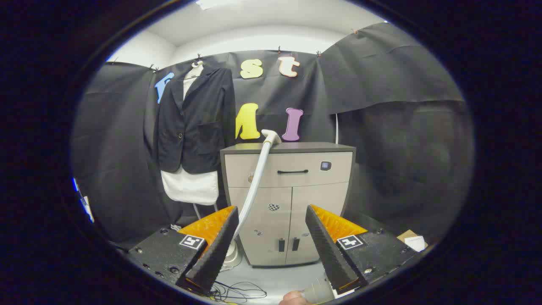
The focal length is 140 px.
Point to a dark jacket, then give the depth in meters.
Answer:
(194, 123), 0.514 meters

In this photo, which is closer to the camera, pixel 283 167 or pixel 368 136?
pixel 283 167

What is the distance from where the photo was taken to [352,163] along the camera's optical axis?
0.512 meters

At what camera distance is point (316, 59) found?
925mm

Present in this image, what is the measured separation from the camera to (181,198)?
54.5cm

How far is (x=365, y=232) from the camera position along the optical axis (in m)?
0.072

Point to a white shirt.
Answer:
[190,186]

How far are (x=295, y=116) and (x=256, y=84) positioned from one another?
44.4 centimetres

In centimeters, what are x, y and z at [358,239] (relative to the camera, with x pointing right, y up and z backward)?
(5.7, -6.4, -6.6)

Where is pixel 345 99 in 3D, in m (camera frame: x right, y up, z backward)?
(0.484, 0.460, -0.781)

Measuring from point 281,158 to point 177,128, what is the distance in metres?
0.495

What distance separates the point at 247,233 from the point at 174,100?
0.827 metres

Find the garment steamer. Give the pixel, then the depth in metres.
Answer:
(255, 186), 0.388 metres

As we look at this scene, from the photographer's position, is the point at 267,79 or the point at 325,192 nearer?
the point at 325,192

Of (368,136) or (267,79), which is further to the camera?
(267,79)

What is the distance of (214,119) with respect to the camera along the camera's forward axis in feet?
1.706

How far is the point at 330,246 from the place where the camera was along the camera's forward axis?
0.069 metres

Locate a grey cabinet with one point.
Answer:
[290, 203]

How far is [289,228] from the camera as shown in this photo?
57.1cm

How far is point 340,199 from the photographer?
0.550 m

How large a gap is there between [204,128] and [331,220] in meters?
0.570

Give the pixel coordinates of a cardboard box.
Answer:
[413, 240]
